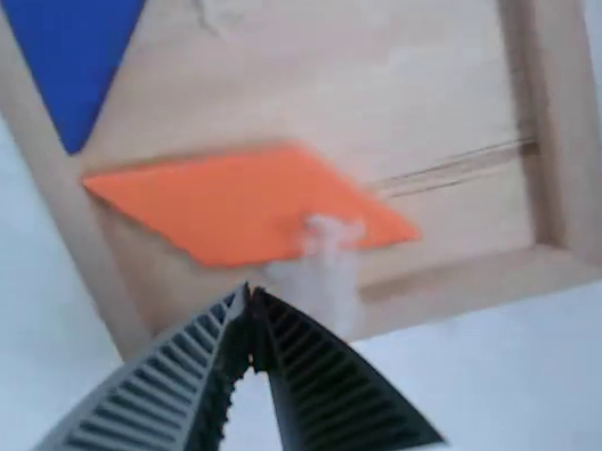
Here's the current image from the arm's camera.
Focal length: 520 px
What depth would a depth sensor at the camera report for the spot at pixel 490,343? I need it in meters. No need to be exact. Leave out the unit. Answer: 0.14
the spot at pixel 537,421 or the spot at pixel 562,14 nearer to camera Answer: spot at pixel 562,14
How long would a straight line from the spot at pixel 363,294 to the spot at pixel 42,153 be? I need it in meters. No need to be exact. Leave out the unit. Answer: 0.08
Compute the depth of the spot at pixel 569,252 in camera coordinates. I need it in meters. No need to be exact. Leave out the unit. Answer: 0.13
